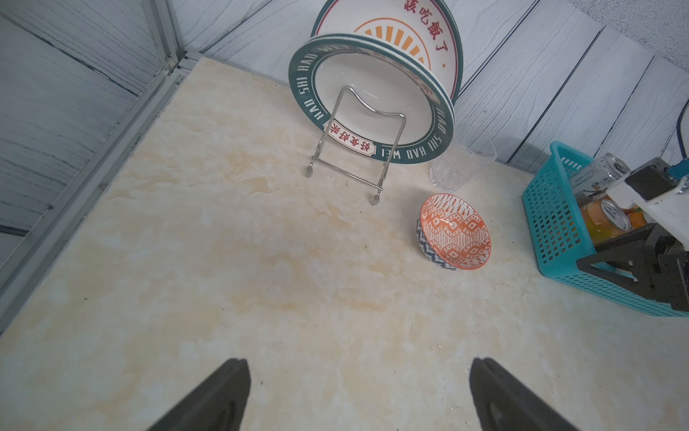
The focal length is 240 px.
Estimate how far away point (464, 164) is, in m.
0.39
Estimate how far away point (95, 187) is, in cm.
29.5
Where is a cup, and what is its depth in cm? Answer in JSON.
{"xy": [450, 169], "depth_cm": 41.2}
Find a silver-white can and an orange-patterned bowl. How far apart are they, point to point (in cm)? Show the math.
Silver-white can: at (606, 169), depth ≈ 37.8 cm
Orange-patterned bowl: at (453, 237), depth ≈ 38.6 cm
Gap in the image plane ≈ 25.8 cm
Depth gap = 38.6 - 37.8 = 0.8 cm
Straight-line distance = sqrt(gap in the image plane^2 + depth gap^2) = sqrt(25.8^2 + 0.8^2) = 25.8 cm
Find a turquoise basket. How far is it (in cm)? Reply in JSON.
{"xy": [561, 237], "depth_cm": 38.6}
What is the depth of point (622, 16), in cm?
36.8
